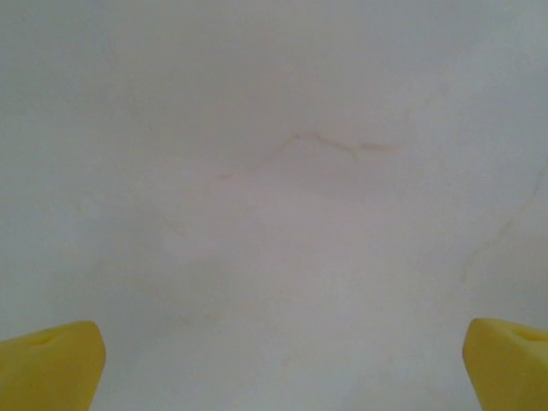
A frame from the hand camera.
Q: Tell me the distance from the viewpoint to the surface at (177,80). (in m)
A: about 0.188 metres
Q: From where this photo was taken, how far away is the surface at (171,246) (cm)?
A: about 18.1 centimetres
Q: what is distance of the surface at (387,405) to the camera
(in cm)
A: about 22.1 centimetres
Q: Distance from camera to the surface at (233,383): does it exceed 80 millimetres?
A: yes
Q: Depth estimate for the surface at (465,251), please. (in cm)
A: about 25.5 centimetres
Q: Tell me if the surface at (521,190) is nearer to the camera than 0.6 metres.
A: yes
